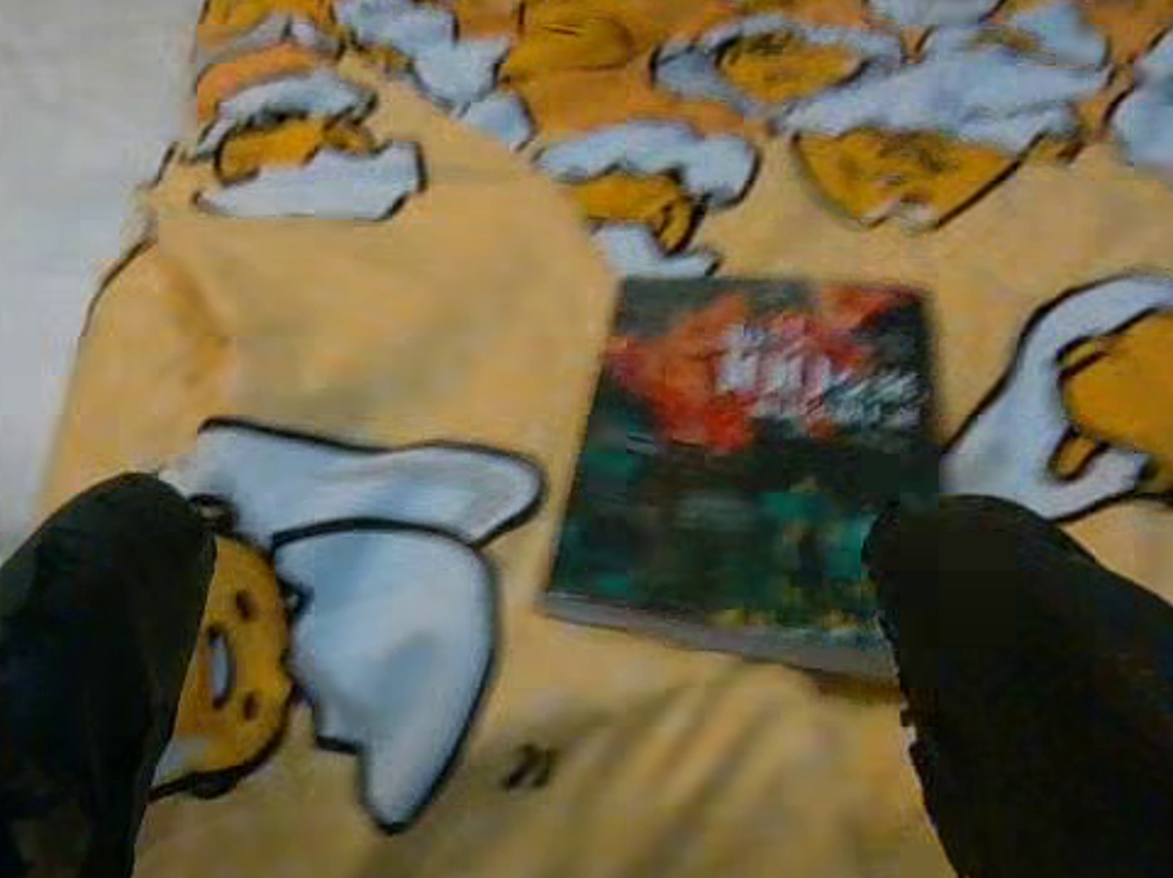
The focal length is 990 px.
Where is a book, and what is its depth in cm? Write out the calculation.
Position in the image: (759, 410)
Opposite edges: (588, 421), (932, 495)
Apparent size = √((932 − 588)² + (495 − 421)²) = 352 px
True size ≈ 13.1 cm
Distance = focal length × true size / apparent size = 990 × 13.1 / 352 = 36.8 cm
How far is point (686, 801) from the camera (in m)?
0.324
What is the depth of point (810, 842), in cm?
31.4
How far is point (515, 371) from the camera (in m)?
0.427
